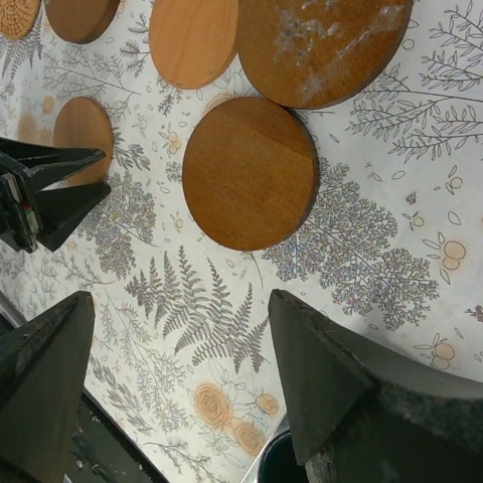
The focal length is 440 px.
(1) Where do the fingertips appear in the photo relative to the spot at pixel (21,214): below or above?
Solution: below
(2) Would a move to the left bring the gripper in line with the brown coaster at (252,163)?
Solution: no
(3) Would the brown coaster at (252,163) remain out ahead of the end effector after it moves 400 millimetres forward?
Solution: no
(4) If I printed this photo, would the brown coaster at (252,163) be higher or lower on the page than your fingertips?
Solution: higher
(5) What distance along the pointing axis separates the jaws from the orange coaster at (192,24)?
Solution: around 25.5 centimetres
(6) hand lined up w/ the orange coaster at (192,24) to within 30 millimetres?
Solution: yes
